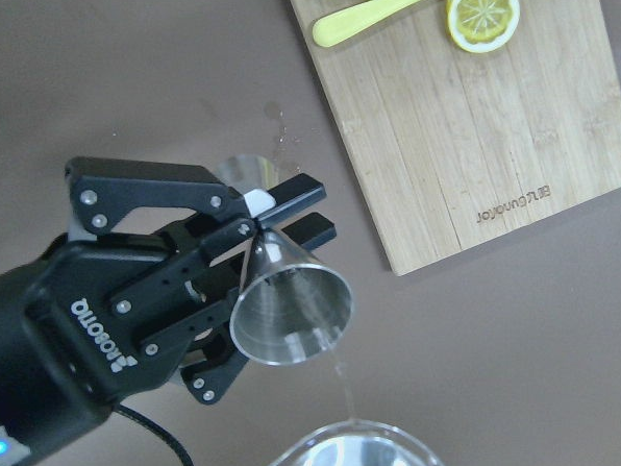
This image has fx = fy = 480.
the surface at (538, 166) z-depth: 425 mm
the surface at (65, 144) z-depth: 414 mm
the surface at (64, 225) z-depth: 428 mm
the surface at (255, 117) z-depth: 419 mm
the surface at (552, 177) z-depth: 428 mm
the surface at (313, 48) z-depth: 394 mm
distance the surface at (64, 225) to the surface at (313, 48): 266 mm
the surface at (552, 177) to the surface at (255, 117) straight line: 268 mm
